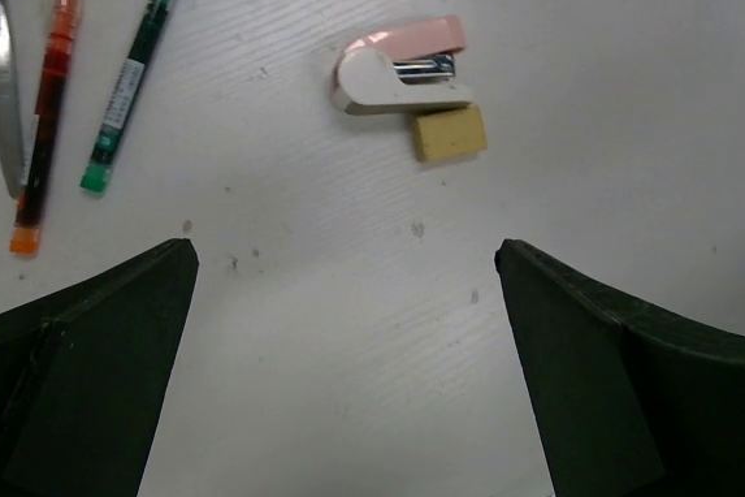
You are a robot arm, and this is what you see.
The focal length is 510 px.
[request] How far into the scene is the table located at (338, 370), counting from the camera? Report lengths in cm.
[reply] 24.2 cm
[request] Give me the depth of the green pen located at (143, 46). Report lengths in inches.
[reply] 8.6 in
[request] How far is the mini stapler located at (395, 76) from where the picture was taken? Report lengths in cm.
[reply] 22.2 cm
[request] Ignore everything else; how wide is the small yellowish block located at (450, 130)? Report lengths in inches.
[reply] 0.9 in
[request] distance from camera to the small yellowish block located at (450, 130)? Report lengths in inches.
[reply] 9.5 in
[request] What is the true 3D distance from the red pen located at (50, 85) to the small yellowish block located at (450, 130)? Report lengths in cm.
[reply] 17.5 cm
